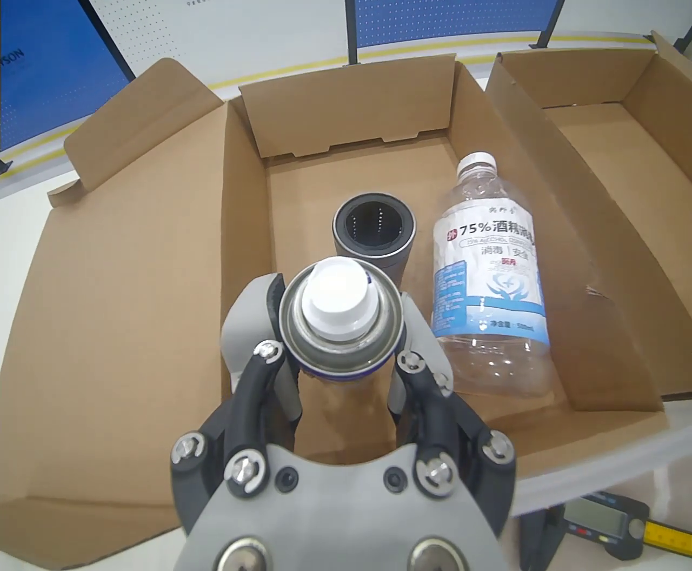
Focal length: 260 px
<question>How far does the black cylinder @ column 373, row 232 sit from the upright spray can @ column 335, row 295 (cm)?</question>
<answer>9.7</answer>
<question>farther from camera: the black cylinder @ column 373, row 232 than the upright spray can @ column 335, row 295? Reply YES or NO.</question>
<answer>YES</answer>
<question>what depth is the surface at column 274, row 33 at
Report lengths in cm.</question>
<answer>160.3</answer>
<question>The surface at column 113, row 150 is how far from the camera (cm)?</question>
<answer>25.2</answer>
